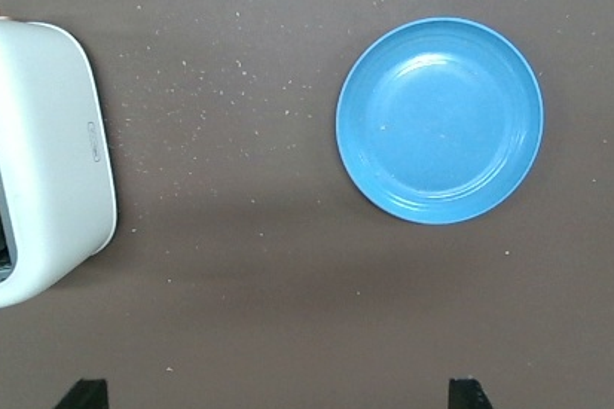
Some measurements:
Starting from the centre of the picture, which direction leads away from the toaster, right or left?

right

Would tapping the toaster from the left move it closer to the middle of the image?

yes

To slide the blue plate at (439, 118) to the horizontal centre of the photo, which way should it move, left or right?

left

